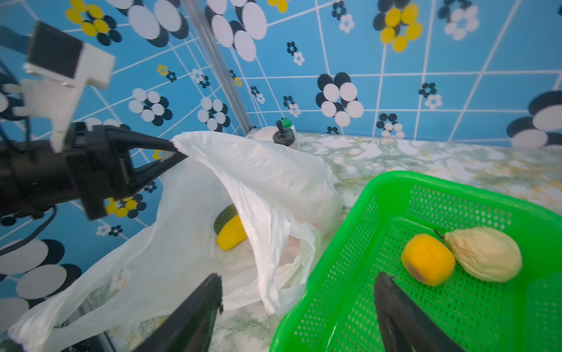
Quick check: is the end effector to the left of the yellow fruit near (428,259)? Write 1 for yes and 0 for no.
1
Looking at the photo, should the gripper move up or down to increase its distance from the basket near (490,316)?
up
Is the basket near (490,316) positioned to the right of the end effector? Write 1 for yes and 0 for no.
1
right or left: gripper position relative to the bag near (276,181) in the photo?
right
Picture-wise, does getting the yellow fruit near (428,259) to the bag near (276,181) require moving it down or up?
up
